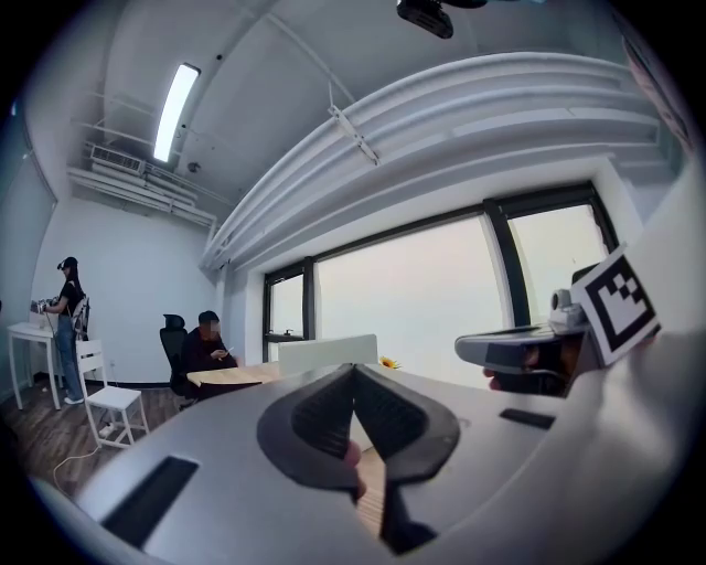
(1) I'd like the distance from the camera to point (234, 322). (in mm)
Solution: about 2148 millimeters
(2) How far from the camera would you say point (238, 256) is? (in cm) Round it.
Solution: about 222 centimeters
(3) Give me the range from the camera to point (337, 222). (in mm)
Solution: about 1258 millimeters
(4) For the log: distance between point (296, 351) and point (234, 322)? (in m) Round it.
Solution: about 2.49 meters
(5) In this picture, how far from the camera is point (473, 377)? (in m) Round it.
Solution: about 0.86 meters
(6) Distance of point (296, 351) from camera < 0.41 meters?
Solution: yes
